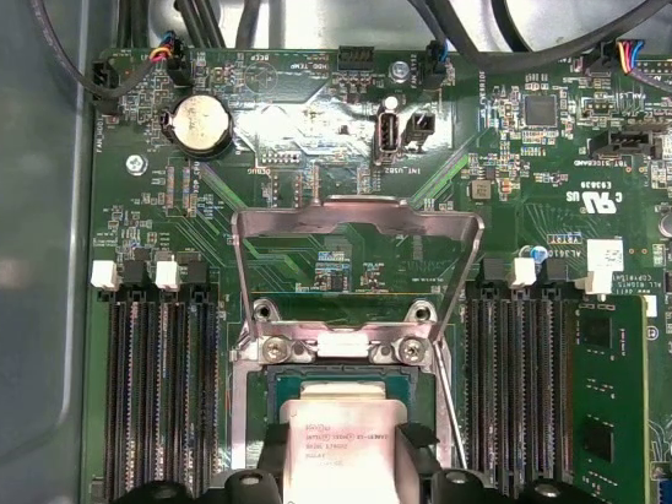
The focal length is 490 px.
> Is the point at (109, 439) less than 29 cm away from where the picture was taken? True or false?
True.
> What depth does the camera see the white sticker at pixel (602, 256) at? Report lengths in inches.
Roughly 7.0 in.
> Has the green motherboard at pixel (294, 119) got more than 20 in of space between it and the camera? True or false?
False.
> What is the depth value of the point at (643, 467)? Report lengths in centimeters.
Around 13.9 cm.
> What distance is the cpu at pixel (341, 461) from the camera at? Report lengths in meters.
Somewhere near 0.158 m.
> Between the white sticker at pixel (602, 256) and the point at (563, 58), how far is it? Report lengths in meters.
Around 0.073 m, point to point.
